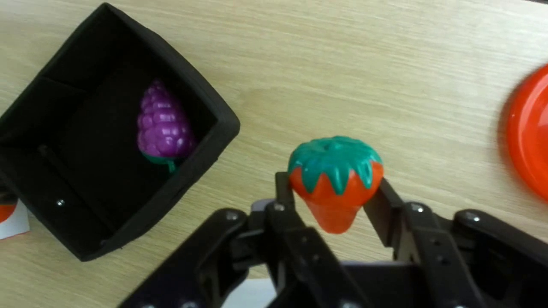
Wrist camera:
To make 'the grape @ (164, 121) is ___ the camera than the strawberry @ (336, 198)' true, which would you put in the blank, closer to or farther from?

Farther from.

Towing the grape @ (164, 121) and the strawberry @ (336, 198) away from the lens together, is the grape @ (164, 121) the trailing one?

No.

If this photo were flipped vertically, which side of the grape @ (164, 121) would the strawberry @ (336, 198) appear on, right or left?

Right.

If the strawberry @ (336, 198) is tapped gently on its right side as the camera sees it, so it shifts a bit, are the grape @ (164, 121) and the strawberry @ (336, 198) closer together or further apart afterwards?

Closer together.

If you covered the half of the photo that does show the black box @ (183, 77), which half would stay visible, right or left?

Right.

